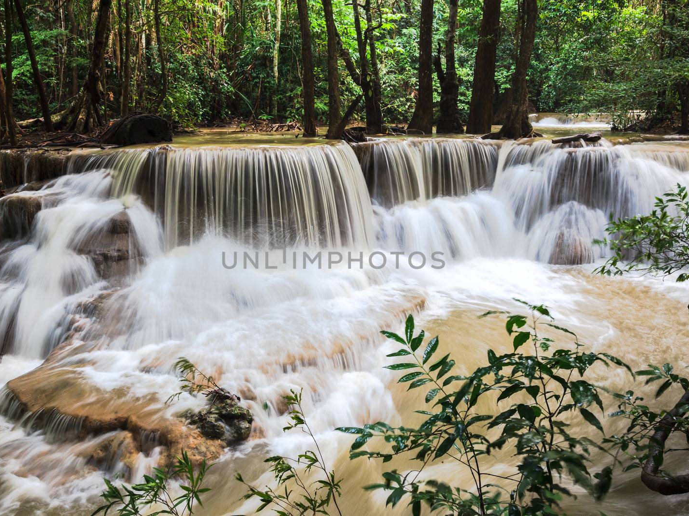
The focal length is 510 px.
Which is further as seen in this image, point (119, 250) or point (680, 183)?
point (680, 183)

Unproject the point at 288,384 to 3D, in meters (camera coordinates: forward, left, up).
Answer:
(4.68, 0.51, -1.16)

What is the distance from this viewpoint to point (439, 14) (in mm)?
21843

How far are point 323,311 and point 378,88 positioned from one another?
26.9 ft

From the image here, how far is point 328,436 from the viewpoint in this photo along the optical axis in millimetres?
4248

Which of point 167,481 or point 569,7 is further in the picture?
point 569,7

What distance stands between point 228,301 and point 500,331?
321 centimetres

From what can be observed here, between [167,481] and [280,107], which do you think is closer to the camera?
[167,481]

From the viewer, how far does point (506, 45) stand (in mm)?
20387

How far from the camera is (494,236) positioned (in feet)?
30.2

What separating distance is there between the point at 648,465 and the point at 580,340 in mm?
3494

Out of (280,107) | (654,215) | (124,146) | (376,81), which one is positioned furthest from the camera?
(280,107)

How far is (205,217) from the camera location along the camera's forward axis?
7307 mm

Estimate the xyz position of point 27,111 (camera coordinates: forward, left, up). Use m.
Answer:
(14.05, 8.82, 4.09)

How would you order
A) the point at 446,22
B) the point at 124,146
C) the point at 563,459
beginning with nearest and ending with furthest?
1. the point at 563,459
2. the point at 124,146
3. the point at 446,22

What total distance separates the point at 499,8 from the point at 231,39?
8.96m

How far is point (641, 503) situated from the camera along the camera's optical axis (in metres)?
2.40

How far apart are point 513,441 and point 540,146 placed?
707 centimetres

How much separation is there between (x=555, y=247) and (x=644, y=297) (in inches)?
82.0

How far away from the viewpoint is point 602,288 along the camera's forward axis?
23.8ft

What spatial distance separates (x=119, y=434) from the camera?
3.92 metres

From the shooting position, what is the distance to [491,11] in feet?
39.3

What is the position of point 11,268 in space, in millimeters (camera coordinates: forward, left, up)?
(6318, 4172, -133)
